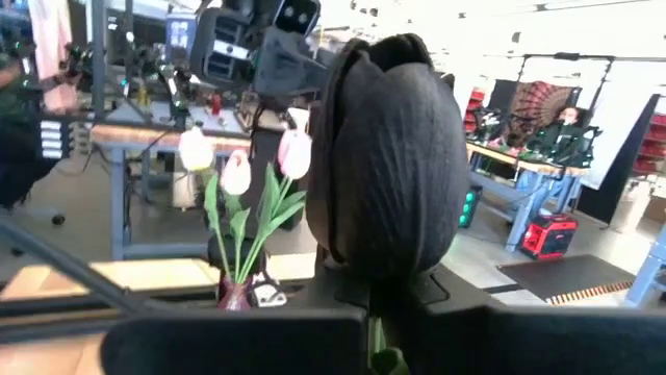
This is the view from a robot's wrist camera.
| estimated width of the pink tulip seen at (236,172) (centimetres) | 2.8 |
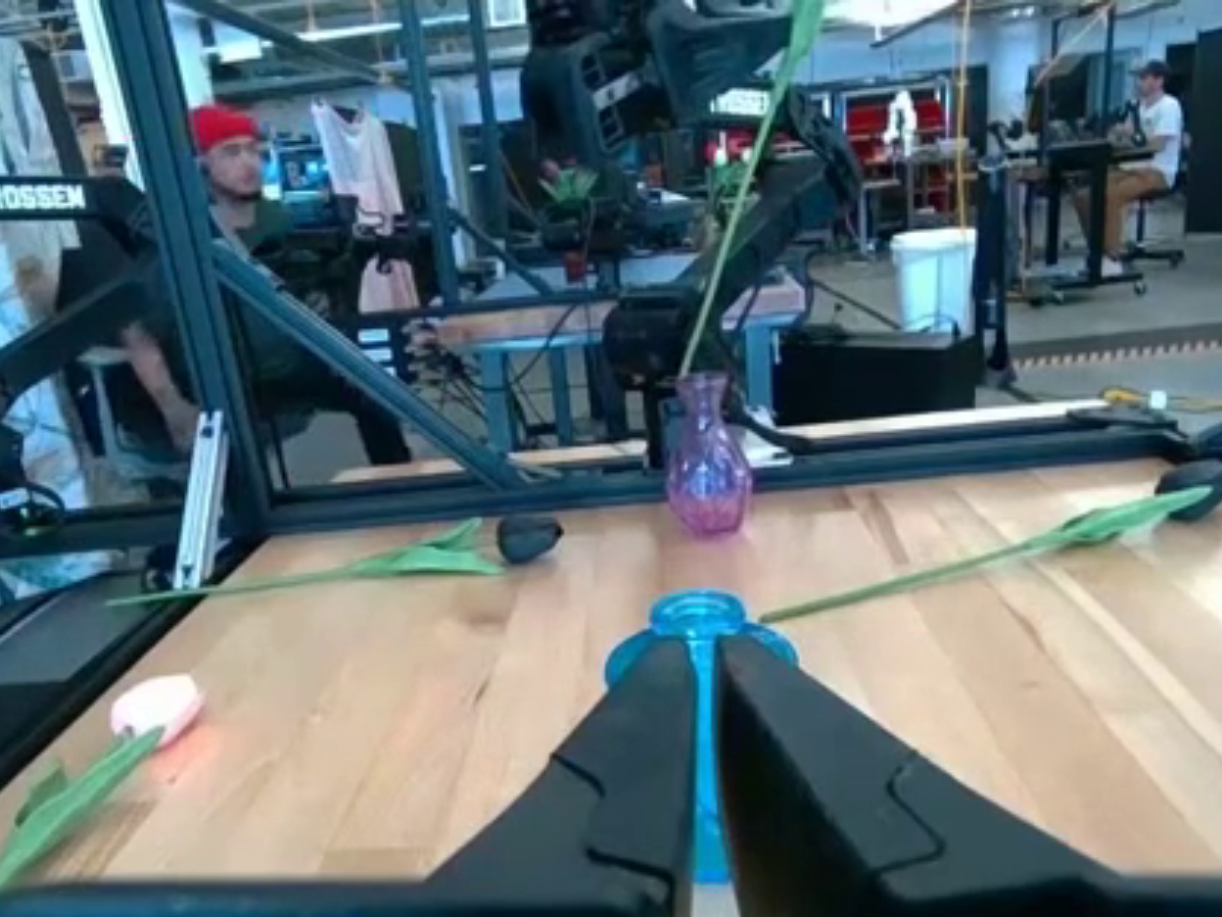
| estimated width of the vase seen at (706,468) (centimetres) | 5.2 |
